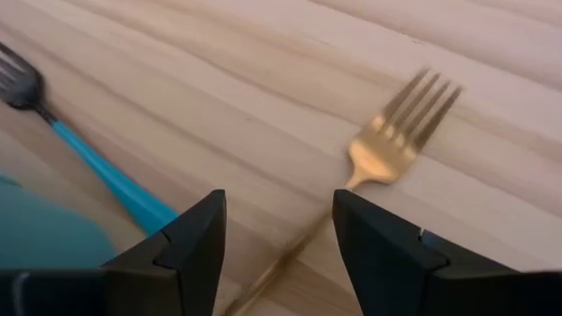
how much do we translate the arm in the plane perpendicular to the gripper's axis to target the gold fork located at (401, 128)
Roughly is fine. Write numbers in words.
Right by five centimetres / up by one centimetre
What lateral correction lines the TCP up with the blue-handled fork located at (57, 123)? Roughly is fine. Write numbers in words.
Left by twelve centimetres
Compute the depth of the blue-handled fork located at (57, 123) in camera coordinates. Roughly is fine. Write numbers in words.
Eighteen centimetres
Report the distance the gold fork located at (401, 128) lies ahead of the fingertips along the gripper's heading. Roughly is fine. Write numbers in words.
Four centimetres
